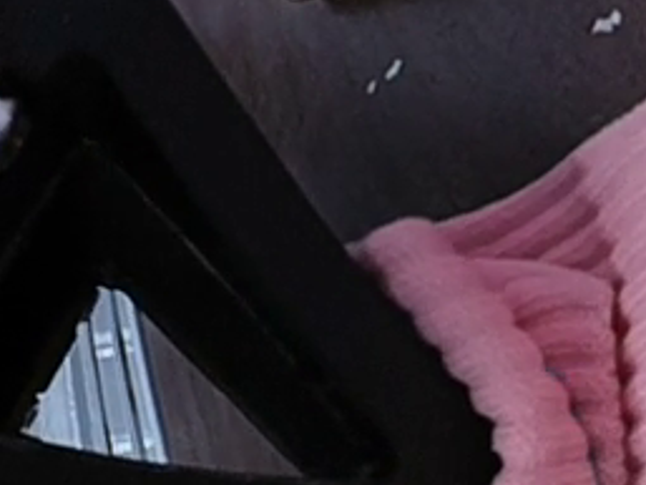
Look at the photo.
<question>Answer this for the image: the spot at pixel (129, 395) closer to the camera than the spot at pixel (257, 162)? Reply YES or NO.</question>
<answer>NO</answer>
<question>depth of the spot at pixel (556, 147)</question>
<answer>about 10.4 cm</answer>
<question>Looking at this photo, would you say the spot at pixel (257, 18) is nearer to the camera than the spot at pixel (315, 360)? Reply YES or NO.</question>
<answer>NO</answer>
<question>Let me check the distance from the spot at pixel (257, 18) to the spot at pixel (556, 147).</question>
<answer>about 11.6 cm</answer>
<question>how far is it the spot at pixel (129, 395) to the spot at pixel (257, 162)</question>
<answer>about 18.6 cm</answer>
